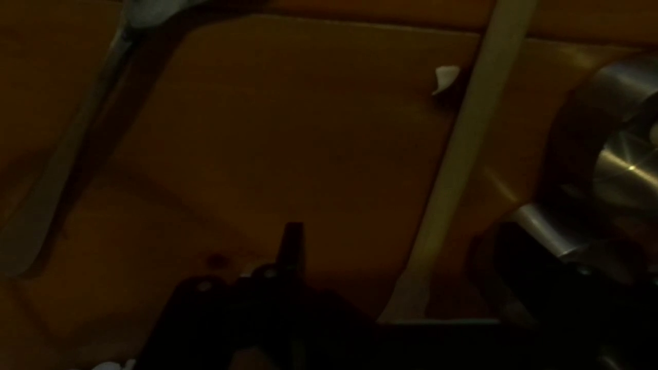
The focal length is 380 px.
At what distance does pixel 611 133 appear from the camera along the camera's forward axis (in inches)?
5.39

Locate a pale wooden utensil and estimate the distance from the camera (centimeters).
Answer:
(462, 139), 15.4 centimeters

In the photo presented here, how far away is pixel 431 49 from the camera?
0.133 meters

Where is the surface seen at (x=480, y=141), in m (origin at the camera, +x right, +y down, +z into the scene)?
(0.062, -0.019, 0.156)

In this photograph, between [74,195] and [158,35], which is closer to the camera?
[158,35]

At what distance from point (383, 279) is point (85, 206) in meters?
0.136

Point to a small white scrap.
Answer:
(446,77)

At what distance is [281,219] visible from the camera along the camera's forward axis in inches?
6.36

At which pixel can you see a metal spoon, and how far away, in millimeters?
(77,133), 126 millimeters

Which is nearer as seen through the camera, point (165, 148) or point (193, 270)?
point (165, 148)

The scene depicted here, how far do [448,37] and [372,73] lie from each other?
29 millimetres

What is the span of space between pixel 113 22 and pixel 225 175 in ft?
0.199

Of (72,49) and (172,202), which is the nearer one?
(72,49)

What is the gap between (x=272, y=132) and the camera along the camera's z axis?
140 millimetres

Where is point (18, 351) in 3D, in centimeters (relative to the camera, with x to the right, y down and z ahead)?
(-14.5, 7.7, 17.6)

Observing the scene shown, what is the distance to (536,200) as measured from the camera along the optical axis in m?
0.183

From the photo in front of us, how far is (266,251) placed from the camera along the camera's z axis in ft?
0.557

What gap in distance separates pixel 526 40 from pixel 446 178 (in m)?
0.060

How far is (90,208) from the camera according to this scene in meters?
0.143

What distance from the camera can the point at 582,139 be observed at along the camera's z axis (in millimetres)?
148
